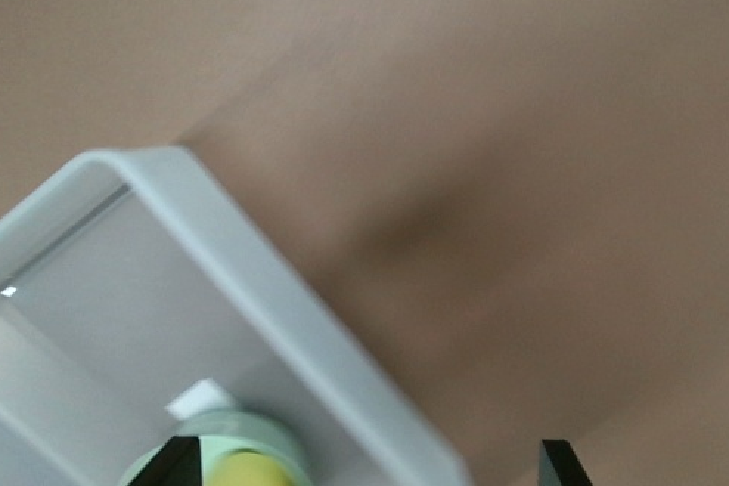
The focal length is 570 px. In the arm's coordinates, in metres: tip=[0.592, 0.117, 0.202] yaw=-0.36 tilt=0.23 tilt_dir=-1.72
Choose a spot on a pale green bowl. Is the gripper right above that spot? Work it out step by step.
Pale green bowl: pixel (287, 449)
Where the gripper would land: (375, 231)
Offset right in the picture ≈ -0.062 m
Offset up in the picture ≈ -0.137 m
Picture right, in the arm's axes = (cos(yaw), sin(yaw)) = (cos(-0.36), sin(-0.36)) = (0.936, -0.352)
Picture up, in the arm's axes = (-sin(yaw), cos(yaw)) = (0.352, 0.936)
Move = offset right × picture right + offset up × picture up = -0.062 × (0.936, -0.352) + (-0.137) × (0.352, 0.936) = (-0.106, -0.106) m
Goal = tip + move = (0.592, 0.117) + (-0.106, -0.106) = (0.486, 0.011) m
Length of the move = √((-0.106)² + (-0.106)²) = 0.150 m
Lined up (within 0.02 m)? 0.150 ≥ 0.02, so no
